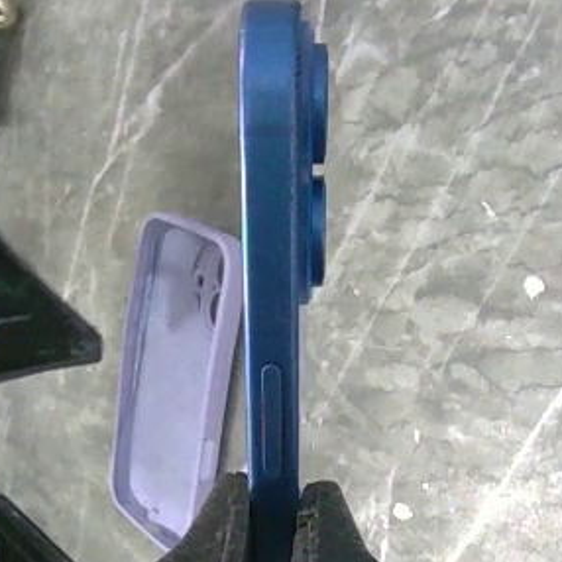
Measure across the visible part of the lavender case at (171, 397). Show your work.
True span ≈ 15.8 cm
Edge pixels: (150, 534), (198, 224)
Span in pixels = √((198 - 150)² + (534 - 224)²) = 314 px
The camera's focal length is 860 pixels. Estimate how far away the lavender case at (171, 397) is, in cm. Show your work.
Distance = focal length × true span / span in pixels = 860 × 15.8 / 314 = 43.3 cm
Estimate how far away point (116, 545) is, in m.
0.463
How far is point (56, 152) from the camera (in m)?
0.485
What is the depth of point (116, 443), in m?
0.442
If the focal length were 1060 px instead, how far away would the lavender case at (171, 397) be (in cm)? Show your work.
Distance = focal length × true span / span in pixels = 1060 × 15.8 / 314 = 53.3 cm
